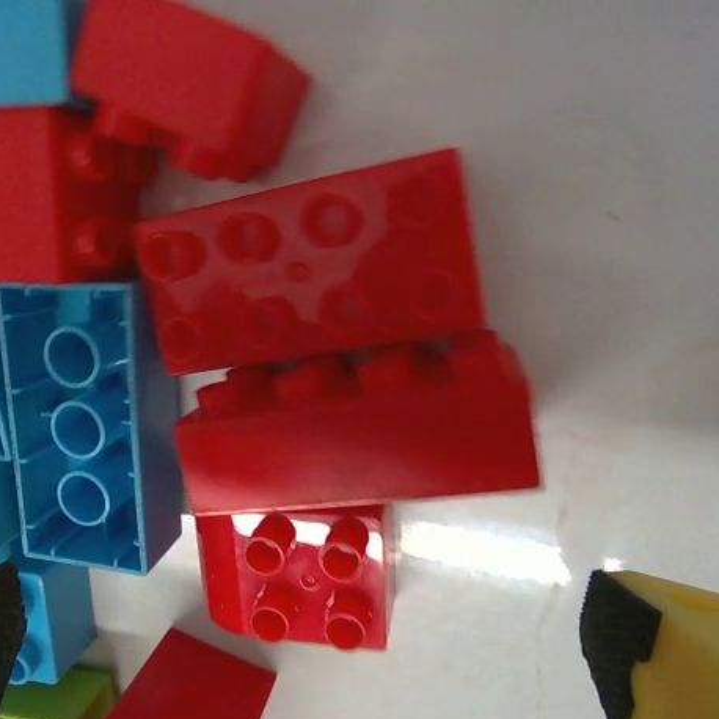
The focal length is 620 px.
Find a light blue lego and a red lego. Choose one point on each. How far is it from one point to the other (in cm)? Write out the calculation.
Light blue lego: at (93, 396), depth ≈ 13.2 cm
Red lego: at (179, 79), depth ≈ 10.0 cm
Offset in the image plane ≈ 5.8 cm
Depth offset = 13.2 − 10.0 = 3.2 cm
Total distance = √(offset in the image plane² + depth offset²) = √(5.8² + 3.2²) = 6.6 cm
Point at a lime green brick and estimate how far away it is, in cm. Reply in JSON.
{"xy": [40, 718], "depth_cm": 15.6}
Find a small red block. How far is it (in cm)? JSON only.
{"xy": [197, 697], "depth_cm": 14.6}
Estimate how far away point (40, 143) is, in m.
0.109
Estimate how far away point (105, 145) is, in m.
0.115
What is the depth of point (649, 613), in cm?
7.8
